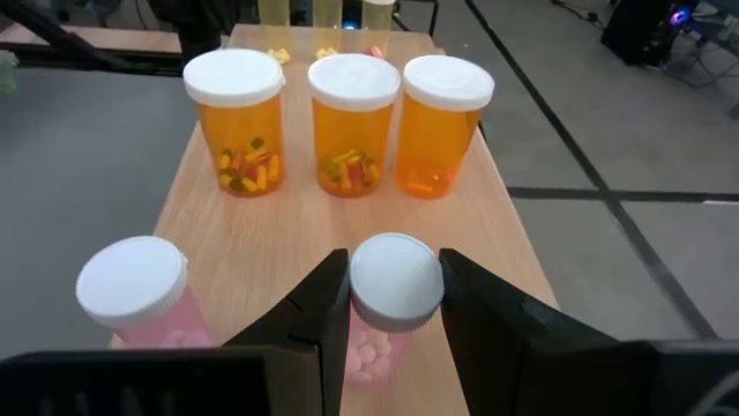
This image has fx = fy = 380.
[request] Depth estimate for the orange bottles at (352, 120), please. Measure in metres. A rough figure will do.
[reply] 0.2 m
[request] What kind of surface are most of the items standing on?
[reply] a light wooden tabletop
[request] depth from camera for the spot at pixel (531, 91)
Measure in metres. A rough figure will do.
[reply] 2.3 m
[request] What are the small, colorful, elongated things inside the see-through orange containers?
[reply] pills or capsules
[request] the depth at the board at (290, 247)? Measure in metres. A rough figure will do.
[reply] 0.2 m
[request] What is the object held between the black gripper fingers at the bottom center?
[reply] a pink pill bottle
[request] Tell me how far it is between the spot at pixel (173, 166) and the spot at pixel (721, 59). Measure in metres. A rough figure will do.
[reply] 3.6 m
